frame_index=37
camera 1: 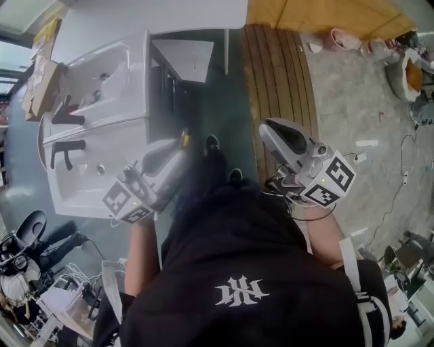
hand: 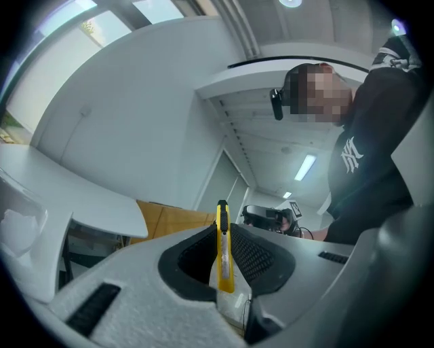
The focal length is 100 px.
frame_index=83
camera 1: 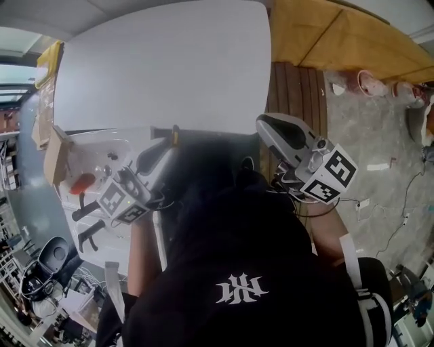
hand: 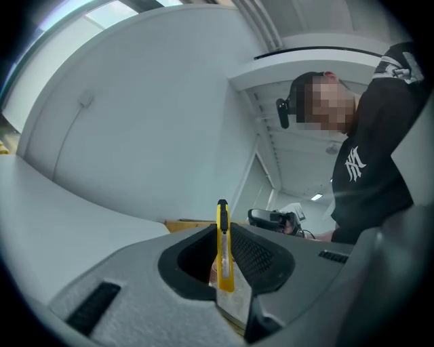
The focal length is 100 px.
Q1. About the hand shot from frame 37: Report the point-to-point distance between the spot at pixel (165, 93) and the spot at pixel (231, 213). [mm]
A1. 4501 millimeters

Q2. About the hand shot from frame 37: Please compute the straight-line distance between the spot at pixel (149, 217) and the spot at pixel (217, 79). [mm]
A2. 2042 millimeters

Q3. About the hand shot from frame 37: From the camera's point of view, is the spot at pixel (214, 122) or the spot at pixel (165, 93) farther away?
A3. the spot at pixel (214, 122)

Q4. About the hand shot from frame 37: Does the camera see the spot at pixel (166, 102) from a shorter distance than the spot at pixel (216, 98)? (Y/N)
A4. Y

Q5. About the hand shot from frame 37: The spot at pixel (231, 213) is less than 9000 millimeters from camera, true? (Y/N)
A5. Y

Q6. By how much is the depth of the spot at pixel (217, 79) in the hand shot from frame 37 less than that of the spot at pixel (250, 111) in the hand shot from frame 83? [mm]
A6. 408 millimeters

